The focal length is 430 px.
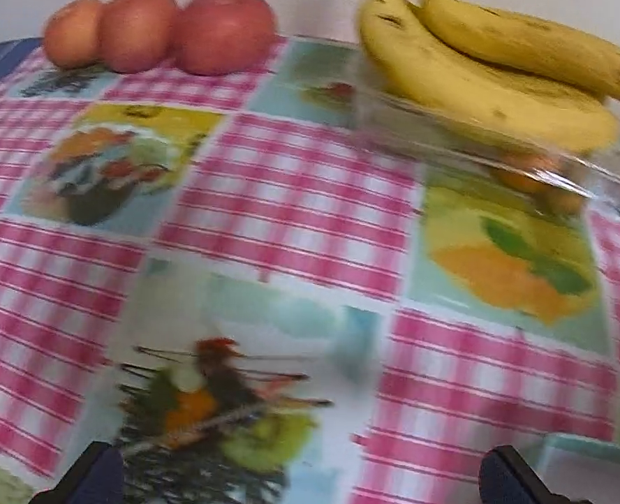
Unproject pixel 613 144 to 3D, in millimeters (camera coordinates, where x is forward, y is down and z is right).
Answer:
(208, -73, 182)

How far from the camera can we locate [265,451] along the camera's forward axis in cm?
15.6

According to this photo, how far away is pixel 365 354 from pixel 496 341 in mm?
62

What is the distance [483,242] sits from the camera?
21.5 centimetres

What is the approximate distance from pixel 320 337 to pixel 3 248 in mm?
194

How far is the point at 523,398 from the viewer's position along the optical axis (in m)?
0.165

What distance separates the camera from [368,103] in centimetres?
21.9

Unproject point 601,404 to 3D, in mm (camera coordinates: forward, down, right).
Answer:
(161, 66, 141)

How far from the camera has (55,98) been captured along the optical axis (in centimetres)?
30.2

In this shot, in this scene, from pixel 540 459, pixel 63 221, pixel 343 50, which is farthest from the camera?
pixel 343 50

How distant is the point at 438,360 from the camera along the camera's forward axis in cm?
17.6

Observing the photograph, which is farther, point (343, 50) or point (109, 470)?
point (343, 50)

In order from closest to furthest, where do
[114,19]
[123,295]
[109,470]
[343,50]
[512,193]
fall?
[109,470] → [123,295] → [512,193] → [114,19] → [343,50]

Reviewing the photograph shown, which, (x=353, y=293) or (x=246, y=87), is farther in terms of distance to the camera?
(x=246, y=87)

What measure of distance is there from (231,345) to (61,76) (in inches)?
12.67

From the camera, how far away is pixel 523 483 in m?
0.078

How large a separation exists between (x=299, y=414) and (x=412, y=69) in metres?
0.170

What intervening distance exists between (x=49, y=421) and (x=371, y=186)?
0.204 metres

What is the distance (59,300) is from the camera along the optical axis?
191 millimetres

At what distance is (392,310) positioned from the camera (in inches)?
7.43

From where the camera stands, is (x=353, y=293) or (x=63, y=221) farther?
(x=63, y=221)

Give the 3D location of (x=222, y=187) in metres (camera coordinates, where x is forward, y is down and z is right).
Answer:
(0.231, -0.036, -0.047)

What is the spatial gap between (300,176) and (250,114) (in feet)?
0.246
